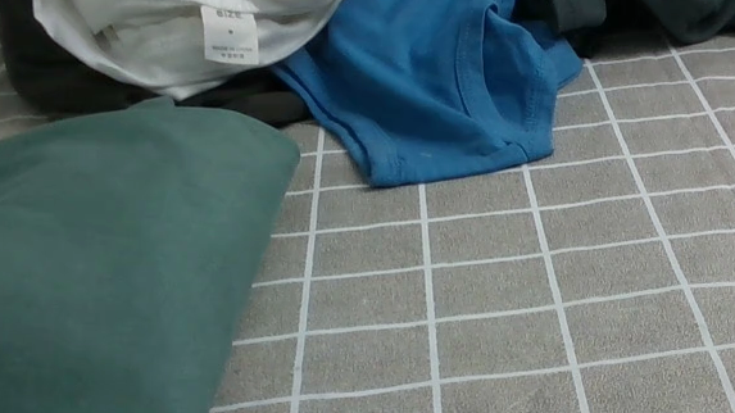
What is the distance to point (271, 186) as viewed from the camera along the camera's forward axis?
18.85 inches

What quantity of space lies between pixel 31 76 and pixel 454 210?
0.875ft

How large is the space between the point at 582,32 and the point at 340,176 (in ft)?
0.547

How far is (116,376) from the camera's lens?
0.353 metres

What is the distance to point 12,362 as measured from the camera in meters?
0.349

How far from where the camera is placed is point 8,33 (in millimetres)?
665

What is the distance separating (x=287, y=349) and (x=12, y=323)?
0.101m

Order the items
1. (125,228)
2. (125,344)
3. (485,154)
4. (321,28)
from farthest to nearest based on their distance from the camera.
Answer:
(321,28), (485,154), (125,228), (125,344)

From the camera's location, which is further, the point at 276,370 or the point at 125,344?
the point at 276,370

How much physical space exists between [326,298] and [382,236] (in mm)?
50

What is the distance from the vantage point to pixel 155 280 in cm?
38.9

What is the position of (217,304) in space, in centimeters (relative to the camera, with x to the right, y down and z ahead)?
(-5.1, 3.4, 40.9)

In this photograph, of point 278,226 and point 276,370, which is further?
point 278,226

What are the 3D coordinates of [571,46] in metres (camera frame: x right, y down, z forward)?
(0.109, -0.085, 0.621)

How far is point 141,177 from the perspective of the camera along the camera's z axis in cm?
43.3

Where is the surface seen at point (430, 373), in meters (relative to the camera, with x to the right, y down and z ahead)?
(0.021, 0.057, 0.396)

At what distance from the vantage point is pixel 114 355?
1.175ft

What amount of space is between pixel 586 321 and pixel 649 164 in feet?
0.421

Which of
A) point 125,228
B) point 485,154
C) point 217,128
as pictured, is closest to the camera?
point 125,228

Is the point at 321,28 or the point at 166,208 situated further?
the point at 321,28

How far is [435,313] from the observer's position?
0.429m

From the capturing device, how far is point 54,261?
1.255ft

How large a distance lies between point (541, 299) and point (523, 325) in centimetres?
1.8
